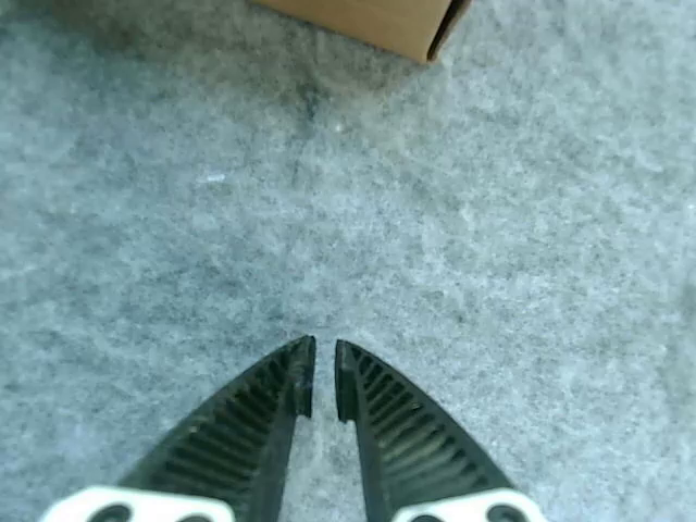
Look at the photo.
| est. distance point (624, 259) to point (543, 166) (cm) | 3.6 |
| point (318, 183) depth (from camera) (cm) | 13.8 |
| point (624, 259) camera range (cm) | 14.4 |
